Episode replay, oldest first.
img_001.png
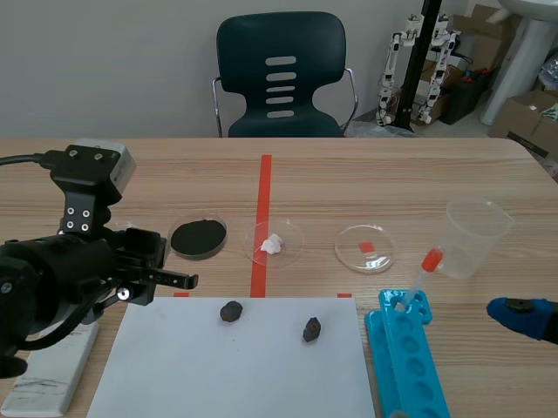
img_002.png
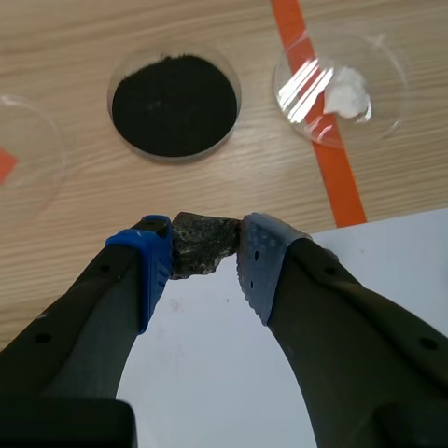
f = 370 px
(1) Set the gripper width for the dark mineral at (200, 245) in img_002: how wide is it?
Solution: around 0.9 inches
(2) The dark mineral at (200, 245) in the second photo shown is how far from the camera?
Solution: around 5.2 inches
